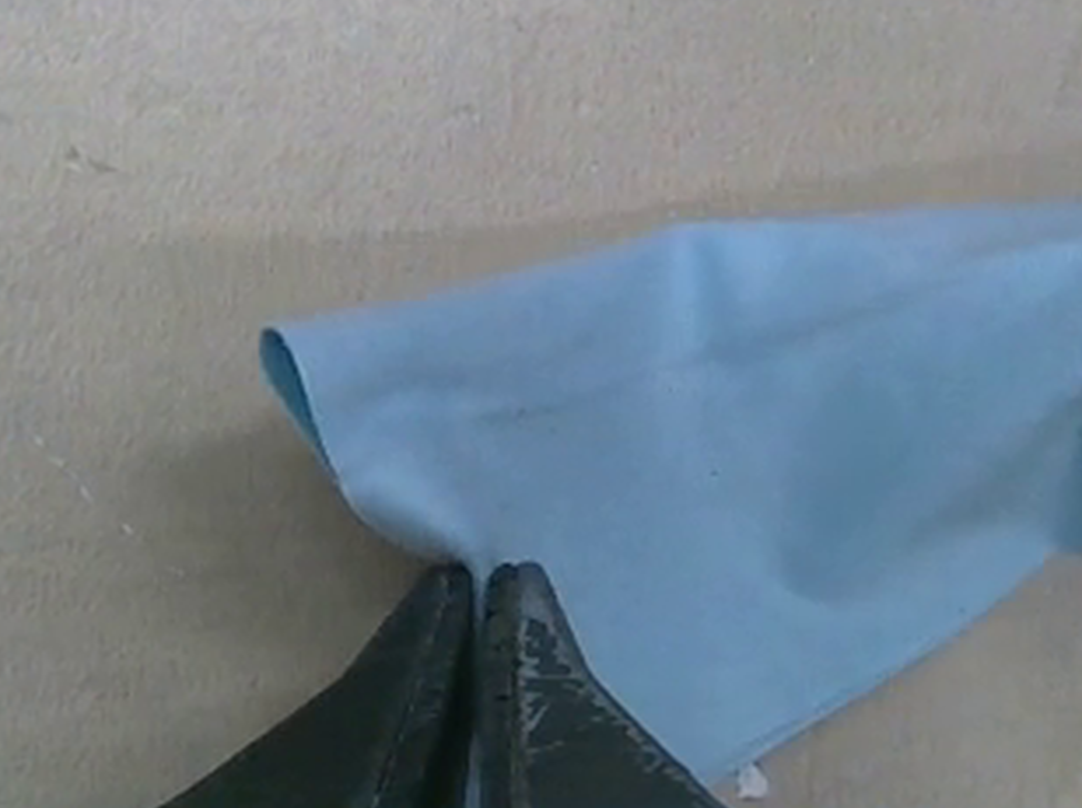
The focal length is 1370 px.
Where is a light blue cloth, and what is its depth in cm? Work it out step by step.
Position in the image: (786, 445)
Edges: (716, 225), (835, 708)
Size in pixels = sqrt((835 - 716)**2 + (708 - 225)**2) = 497 px
Real size ~ 6.5 cm
Depth = focal length * real size / size in pixels = 1370 * 6.5 / 497 = 17.9 cm
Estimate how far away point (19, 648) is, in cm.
15.7
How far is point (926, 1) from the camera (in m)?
0.222
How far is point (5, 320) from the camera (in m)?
0.159
